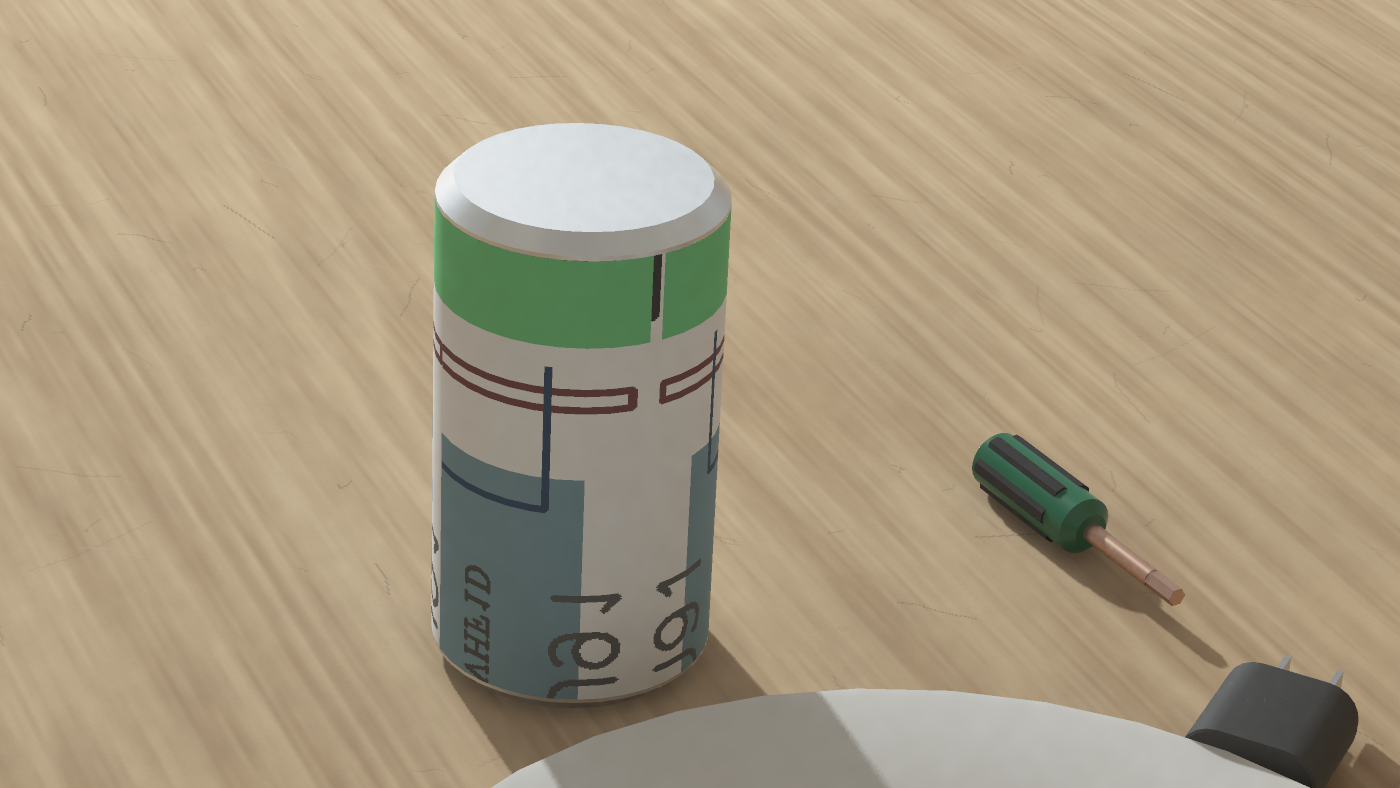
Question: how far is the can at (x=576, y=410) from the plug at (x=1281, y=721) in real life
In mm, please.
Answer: 173

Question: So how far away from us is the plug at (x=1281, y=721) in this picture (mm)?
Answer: 748

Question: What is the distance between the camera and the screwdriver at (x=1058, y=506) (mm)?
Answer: 840

